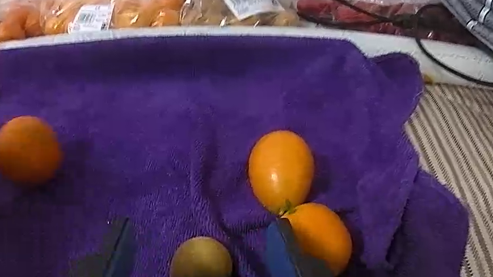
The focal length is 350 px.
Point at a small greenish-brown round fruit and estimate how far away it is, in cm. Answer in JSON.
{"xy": [201, 267], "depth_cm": 12.7}
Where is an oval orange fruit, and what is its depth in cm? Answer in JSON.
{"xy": [281, 170], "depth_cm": 15.2}
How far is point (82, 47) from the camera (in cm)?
26.4
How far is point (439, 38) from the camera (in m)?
0.238
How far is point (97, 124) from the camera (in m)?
0.229
